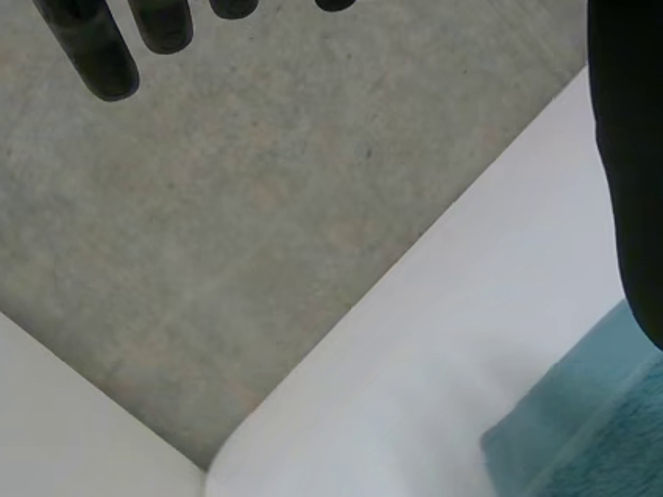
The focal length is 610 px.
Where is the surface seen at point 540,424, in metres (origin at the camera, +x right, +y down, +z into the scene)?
(0.105, 0.089, 0.303)

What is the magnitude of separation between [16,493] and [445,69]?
0.516 metres

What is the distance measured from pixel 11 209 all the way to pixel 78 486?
0.270 meters

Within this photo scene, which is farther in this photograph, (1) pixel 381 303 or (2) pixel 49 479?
(1) pixel 381 303

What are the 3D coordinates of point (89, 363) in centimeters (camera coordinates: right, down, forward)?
(-24.1, 11.6, 62.2)

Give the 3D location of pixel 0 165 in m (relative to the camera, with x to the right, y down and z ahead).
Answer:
(-0.308, -0.077, 0.579)

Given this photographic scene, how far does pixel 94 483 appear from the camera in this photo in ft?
1.602

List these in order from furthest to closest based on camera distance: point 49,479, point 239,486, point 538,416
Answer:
point 239,486, point 49,479, point 538,416

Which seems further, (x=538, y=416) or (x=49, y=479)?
(x=49, y=479)

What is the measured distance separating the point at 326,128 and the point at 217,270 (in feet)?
0.589

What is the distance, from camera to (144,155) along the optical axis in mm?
593

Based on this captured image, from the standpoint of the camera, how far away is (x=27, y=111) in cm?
57.4

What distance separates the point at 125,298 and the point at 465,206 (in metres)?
0.349

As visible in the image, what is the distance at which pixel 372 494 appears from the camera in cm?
36.8

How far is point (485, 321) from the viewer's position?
41.3 centimetres

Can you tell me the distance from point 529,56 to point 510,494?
1.569 ft

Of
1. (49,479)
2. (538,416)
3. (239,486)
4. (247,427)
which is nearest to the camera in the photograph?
(538,416)

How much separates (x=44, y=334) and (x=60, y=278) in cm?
5.9

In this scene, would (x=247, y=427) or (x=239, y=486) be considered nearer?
(x=239, y=486)

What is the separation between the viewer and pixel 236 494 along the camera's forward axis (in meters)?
0.524

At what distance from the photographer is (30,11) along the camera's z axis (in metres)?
0.560

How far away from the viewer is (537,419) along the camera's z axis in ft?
1.004

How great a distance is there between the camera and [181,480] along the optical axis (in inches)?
23.07
